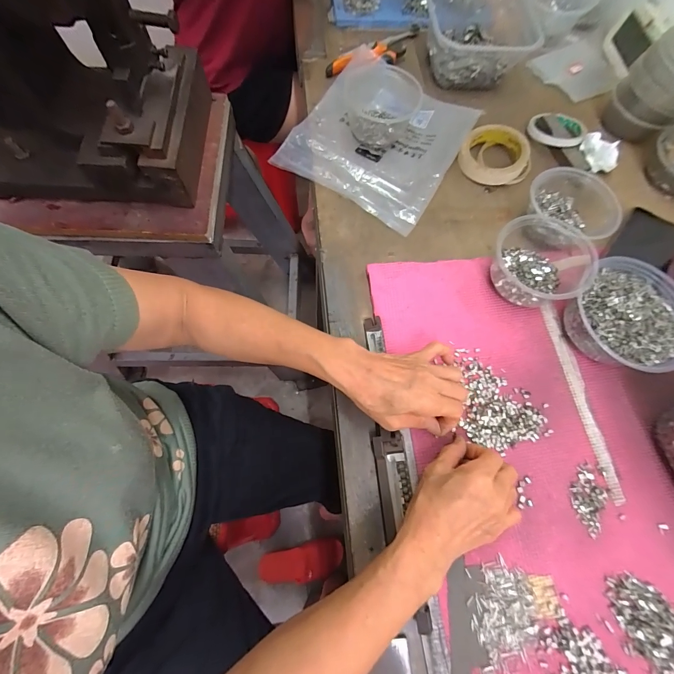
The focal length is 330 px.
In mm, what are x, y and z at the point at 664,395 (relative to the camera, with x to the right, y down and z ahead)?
(388, 70, 386)

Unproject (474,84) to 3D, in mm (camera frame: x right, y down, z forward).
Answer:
(232, -426, 550)

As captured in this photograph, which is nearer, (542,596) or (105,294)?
(105,294)

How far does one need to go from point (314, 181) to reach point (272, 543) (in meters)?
0.944

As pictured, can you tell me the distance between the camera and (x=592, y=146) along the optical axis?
501 millimetres

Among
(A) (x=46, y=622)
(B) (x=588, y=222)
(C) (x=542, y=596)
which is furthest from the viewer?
(B) (x=588, y=222)

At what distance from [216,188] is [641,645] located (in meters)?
0.751

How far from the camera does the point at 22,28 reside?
1.081 feet

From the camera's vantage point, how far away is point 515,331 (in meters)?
0.417

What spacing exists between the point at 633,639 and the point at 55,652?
1.582 ft

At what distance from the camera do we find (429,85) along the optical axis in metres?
0.579

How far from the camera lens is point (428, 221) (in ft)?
1.545

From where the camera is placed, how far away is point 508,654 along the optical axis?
0.303 m

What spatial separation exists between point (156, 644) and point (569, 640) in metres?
0.464

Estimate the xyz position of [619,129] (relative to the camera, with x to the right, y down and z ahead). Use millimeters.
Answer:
(474, -347, 546)

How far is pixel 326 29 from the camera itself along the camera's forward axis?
0.603 metres

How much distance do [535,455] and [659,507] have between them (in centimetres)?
13.9

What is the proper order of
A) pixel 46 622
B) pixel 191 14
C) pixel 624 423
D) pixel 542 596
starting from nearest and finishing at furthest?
1. pixel 46 622
2. pixel 542 596
3. pixel 624 423
4. pixel 191 14

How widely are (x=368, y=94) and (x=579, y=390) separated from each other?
534 millimetres

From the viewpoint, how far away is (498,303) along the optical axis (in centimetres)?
42.6

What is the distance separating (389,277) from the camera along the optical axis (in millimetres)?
428

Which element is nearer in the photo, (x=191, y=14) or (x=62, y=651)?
(x=62, y=651)

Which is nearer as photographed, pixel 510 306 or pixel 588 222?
pixel 510 306
